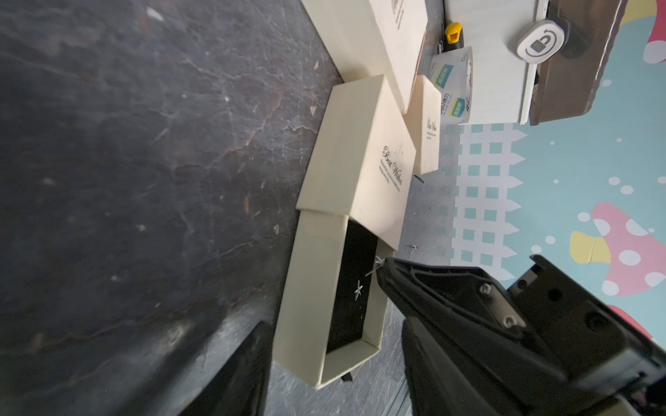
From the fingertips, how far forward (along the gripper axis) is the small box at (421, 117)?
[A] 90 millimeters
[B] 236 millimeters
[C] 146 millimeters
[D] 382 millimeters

C

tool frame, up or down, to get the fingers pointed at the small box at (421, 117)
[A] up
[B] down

A

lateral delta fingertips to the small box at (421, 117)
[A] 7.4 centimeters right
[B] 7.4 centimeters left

A

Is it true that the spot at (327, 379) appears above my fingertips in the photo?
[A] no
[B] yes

A

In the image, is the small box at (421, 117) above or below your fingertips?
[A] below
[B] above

B

